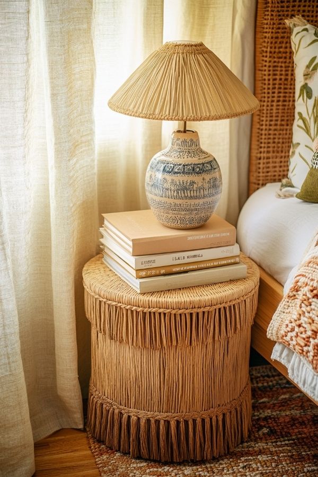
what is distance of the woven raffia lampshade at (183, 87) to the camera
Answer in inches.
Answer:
83.7 inches.
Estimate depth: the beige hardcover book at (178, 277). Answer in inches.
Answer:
87.9 inches.
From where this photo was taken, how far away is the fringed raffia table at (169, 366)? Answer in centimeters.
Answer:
224.4 centimeters.
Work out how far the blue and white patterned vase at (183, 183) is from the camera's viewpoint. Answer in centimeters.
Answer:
221.8 centimeters.
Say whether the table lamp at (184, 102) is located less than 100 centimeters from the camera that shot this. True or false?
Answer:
False.
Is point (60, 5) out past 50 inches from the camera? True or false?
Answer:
True.
